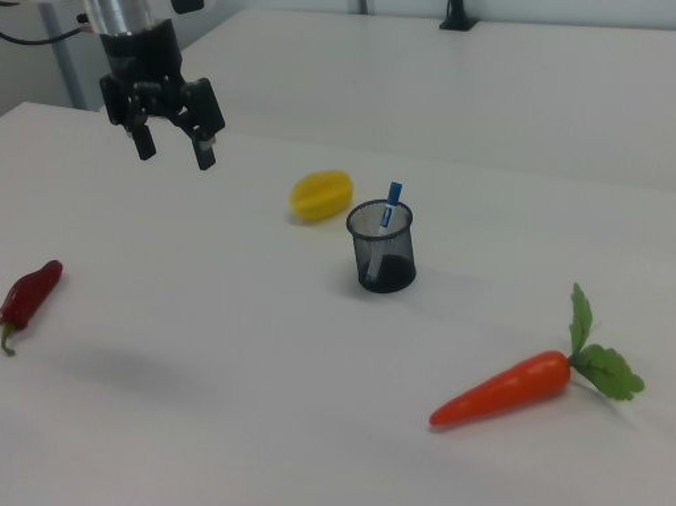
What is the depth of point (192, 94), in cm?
83.1
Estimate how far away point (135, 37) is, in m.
0.821
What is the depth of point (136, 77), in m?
0.830
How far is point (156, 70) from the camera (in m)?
0.831
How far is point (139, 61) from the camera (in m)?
0.822
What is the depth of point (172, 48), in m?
0.841
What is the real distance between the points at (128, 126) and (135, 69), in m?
0.108
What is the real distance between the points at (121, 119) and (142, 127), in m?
0.025
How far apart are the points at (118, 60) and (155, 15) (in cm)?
6.4
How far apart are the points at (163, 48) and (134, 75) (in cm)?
4.2
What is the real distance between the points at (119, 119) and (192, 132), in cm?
11.2
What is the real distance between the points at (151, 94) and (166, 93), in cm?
2.3
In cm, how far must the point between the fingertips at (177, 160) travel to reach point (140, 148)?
4.7
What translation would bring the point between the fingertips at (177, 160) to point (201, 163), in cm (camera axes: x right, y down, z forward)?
3.4, 0.4, -3.8
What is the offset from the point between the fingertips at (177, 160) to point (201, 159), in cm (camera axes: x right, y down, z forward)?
3.4, 0.0, -3.9
